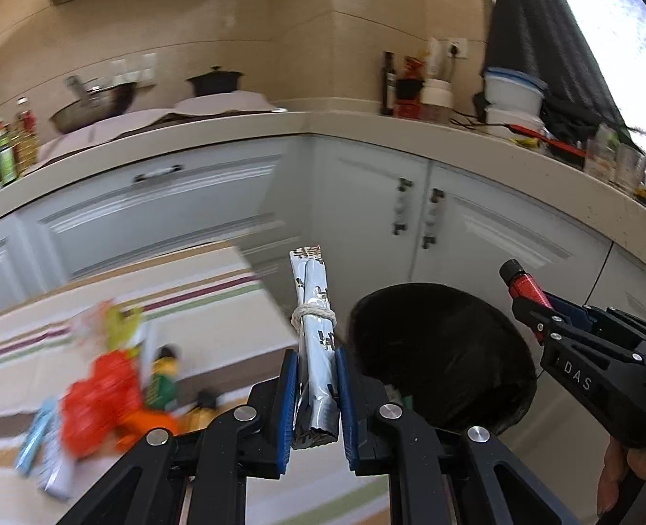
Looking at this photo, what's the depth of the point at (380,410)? roughly 75 mm
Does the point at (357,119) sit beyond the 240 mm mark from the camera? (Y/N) Y
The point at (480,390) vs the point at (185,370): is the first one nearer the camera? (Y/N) N
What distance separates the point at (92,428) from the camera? roughly 114 mm
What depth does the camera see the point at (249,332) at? roughly 260 mm
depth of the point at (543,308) roughly 147 mm
